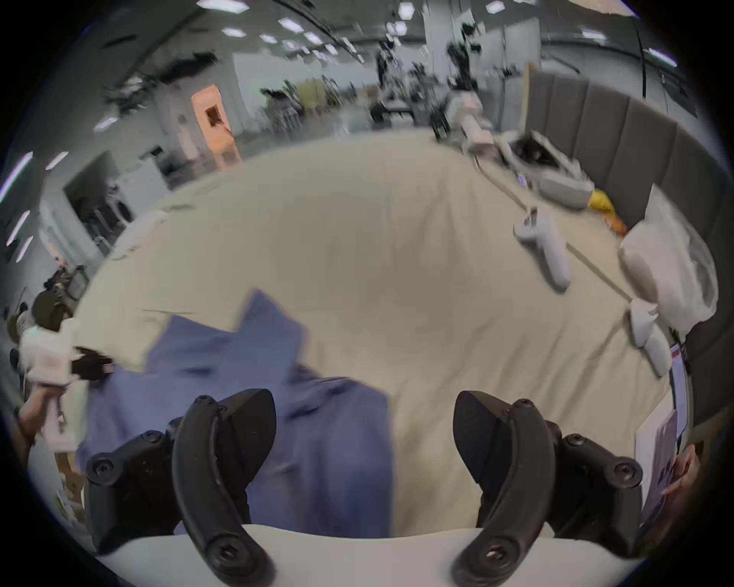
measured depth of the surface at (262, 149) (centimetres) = 279
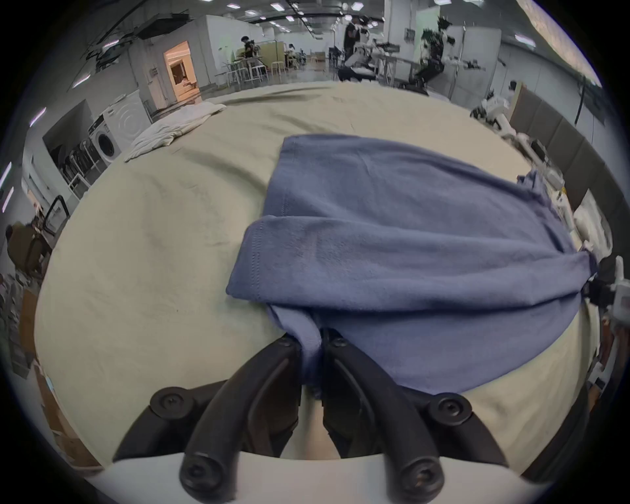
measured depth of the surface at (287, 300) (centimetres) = 11
